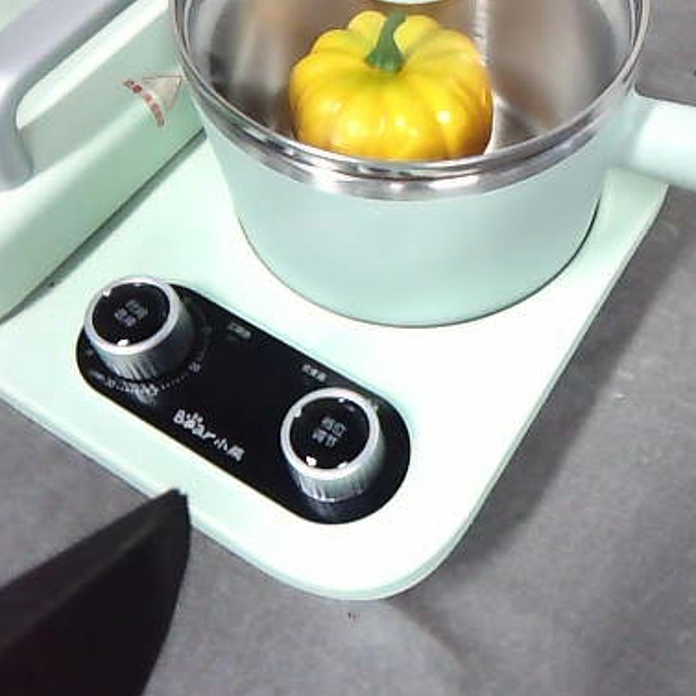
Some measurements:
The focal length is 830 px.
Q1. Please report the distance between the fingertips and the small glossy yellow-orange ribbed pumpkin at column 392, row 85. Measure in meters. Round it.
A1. approx. 0.22 m

